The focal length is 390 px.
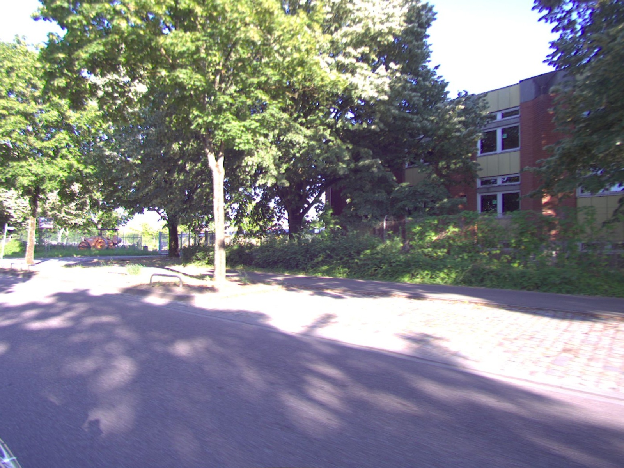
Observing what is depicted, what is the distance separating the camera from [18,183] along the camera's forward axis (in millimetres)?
20425

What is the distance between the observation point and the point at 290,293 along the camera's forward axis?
35.4 feet

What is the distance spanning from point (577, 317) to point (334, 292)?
5.45 meters

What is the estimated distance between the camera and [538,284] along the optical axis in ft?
35.6

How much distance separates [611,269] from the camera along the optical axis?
10086mm

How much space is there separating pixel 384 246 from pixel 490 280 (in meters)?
3.75

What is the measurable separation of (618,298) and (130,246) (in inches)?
1843

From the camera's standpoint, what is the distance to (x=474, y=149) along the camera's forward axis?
59.7 ft

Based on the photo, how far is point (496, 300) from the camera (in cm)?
913

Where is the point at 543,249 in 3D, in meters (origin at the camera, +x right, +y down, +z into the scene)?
(6.93, 0.45, 12.22)

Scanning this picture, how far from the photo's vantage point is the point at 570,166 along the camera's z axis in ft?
42.2

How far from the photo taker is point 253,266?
1799cm

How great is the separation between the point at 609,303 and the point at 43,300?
13237 mm

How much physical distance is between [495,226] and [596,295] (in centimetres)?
373

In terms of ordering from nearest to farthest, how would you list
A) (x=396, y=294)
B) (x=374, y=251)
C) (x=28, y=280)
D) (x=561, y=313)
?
(x=561, y=313) < (x=396, y=294) < (x=374, y=251) < (x=28, y=280)

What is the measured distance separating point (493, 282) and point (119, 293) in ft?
35.7

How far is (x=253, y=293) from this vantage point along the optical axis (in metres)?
10.8

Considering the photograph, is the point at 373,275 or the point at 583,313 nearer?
the point at 583,313

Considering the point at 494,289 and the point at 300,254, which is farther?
the point at 300,254

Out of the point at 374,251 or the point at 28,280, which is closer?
the point at 374,251

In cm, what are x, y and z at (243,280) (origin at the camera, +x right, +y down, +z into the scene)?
(-223, 148, 1243)

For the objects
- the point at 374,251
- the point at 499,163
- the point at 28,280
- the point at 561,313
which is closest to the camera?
the point at 561,313

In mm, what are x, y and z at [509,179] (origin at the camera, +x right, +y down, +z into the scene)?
(11977, -3195, 24657)
